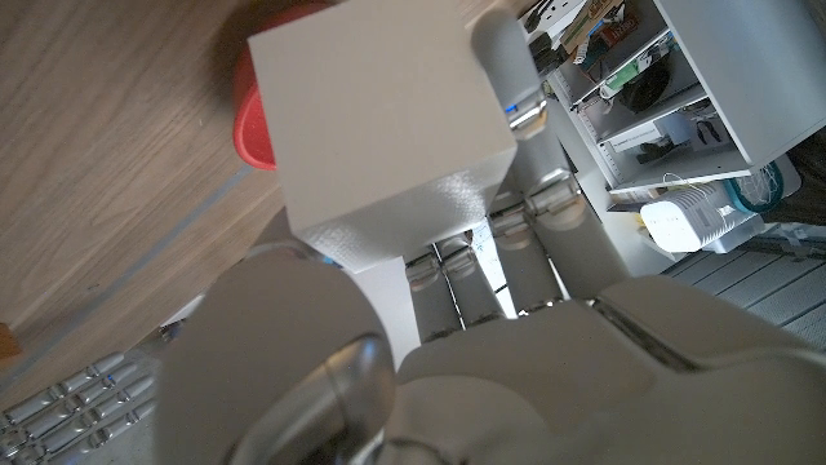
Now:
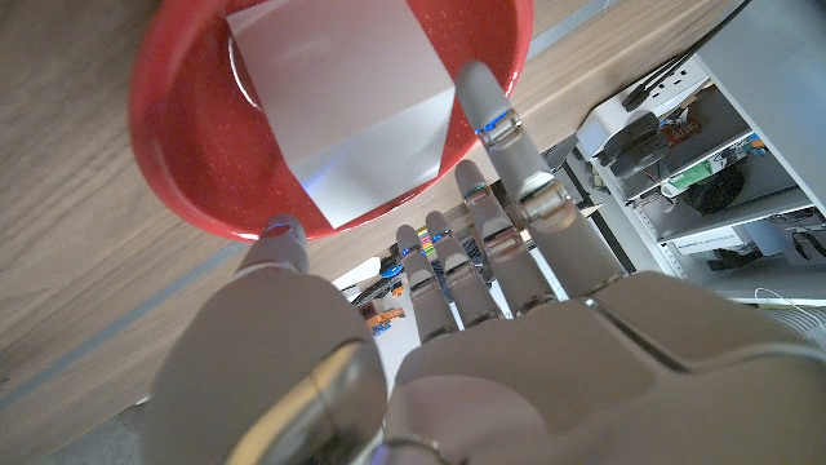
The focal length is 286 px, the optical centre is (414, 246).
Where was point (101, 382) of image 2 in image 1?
[146, 296]
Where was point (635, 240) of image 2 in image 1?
[578, 143]
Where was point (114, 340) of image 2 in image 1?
[161, 253]
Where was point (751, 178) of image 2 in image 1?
[674, 75]
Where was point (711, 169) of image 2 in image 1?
[638, 68]
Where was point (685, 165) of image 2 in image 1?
[619, 66]
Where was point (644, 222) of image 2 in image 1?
[586, 126]
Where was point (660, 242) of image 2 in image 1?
[599, 142]
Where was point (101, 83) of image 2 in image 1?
[188, 74]
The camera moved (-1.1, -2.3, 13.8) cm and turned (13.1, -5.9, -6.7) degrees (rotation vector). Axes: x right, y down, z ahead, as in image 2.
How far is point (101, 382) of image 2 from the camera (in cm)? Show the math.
Same point in image 1: (146, 296)
Lens distortion: small, but non-square pixels can throw off triangulation
Estimated depth ≈ 38.3 cm
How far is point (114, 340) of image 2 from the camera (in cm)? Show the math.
Same point in image 1: (161, 253)
Lens distortion: small
With the camera's turn undone = (161, 253) rotated by (-13.1, 5.9, 6.7) degrees = (202, 290)
Parallax in x = 202 - 114 = 88 px
Pixels from centre = 202 - 414 = -212 px
Depth = (focal length * move right - pixels from centre * move ahead) / parallax = (286 * (-1.1) - (-212) * 13.8) / 88 = (-314.6 - (-2925.6)) / 88 = 2611 / 88 = 29.7 cm
